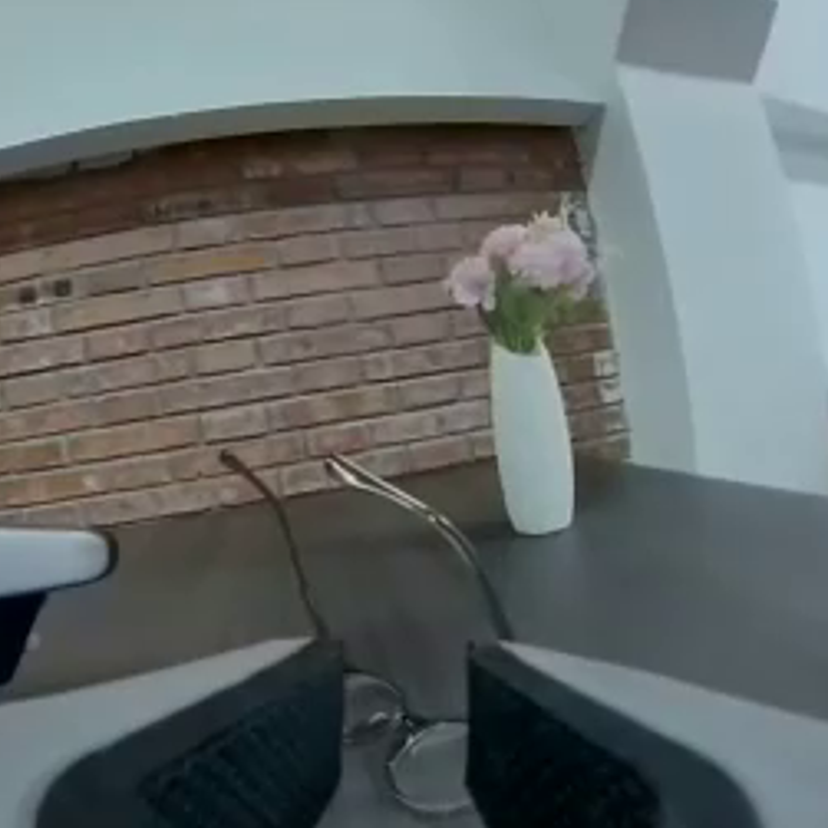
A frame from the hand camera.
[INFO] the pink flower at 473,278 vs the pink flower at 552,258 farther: pink flower at 473,278
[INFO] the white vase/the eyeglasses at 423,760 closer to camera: eyeglasses
